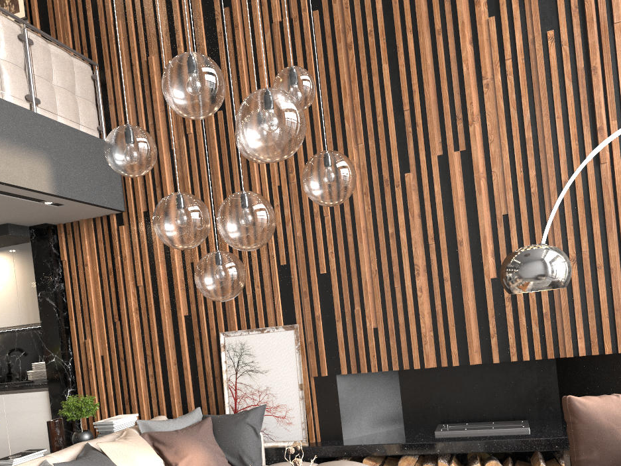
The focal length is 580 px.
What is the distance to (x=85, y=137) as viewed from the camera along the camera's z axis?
5060 mm

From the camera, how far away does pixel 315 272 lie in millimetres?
4762

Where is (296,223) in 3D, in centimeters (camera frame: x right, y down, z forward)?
(-11, -7, 487)

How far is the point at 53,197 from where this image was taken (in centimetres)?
465

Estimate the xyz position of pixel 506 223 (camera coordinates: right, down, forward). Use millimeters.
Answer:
(1452, -68, 4374)

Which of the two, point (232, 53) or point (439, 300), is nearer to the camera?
point (439, 300)

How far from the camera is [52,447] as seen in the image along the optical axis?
391 centimetres

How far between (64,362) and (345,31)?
382 cm

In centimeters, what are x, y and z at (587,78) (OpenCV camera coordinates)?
(195, -106, 433)

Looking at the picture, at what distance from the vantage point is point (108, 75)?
5.57 m

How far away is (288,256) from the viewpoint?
192 inches

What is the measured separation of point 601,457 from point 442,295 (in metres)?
1.73

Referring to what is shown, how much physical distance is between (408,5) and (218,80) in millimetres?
3100

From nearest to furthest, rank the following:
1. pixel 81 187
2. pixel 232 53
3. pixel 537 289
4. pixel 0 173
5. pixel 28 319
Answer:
pixel 537 289, pixel 0 173, pixel 81 187, pixel 232 53, pixel 28 319

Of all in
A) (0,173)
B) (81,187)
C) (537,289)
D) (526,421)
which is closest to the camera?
(537,289)

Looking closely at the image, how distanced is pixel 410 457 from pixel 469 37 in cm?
317

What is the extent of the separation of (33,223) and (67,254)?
15.6 inches

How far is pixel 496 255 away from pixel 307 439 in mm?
2057

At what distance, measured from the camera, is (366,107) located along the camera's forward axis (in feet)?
15.7

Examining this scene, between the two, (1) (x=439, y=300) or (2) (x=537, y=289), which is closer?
(2) (x=537, y=289)

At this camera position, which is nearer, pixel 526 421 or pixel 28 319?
pixel 526 421

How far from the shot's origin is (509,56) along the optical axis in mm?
4471

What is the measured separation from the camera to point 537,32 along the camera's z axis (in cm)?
444
